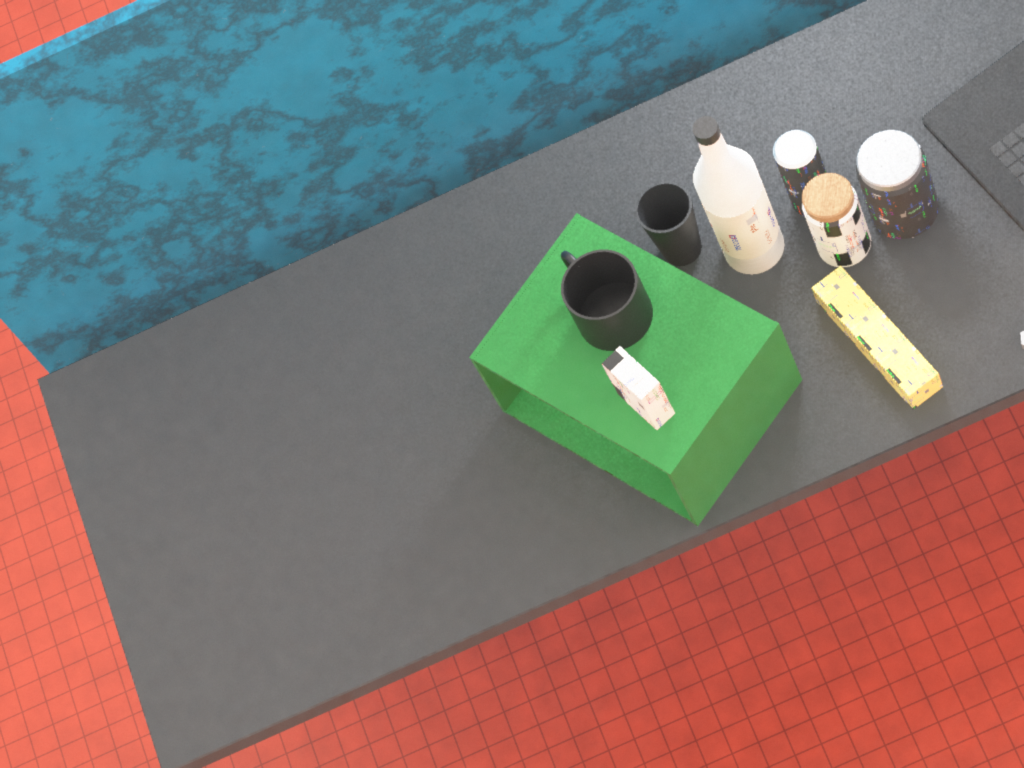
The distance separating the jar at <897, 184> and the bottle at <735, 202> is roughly 0.19m.
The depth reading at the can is 3.85m.
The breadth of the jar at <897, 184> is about 0.08m.
